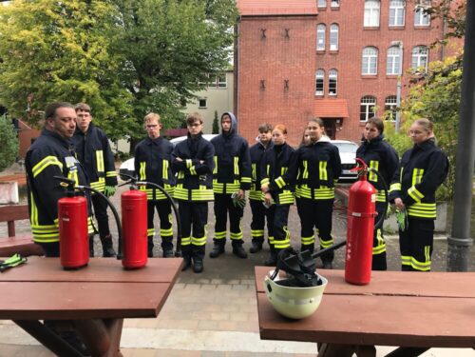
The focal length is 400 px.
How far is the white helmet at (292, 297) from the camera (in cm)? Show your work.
Edge pixels: (264, 283), (327, 283)
Physical span ≈ 26.0 cm
Apparent span = 327 − 264 = 63 px
Depth = focal length × physical span / apparent span = 400 × 26.0 / 63 = 165.1 cm
